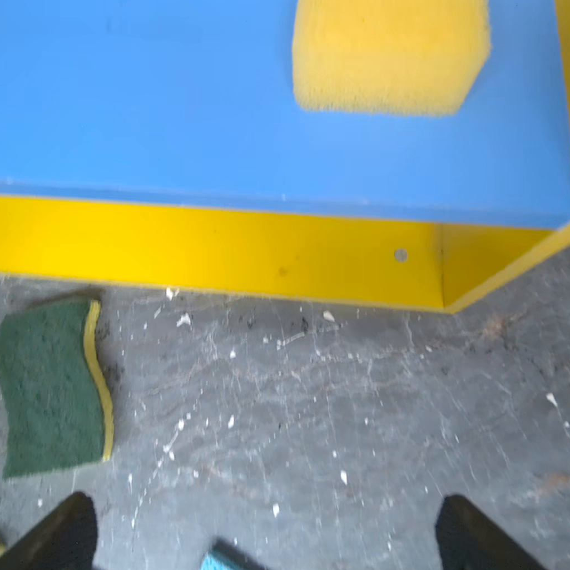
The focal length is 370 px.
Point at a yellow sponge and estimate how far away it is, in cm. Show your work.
Pixel: (393, 42)
Edges: (293, 39), (489, 39)
Apparent size = 489 - 293 = 196 px
Physical size ≈ 7.1 cm
Depth = focal length * physical size / apparent size = 370 * 7.1 / 196 = 13.4 cm
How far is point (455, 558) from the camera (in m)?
0.09
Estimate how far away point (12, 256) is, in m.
0.30
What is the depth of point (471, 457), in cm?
25.2
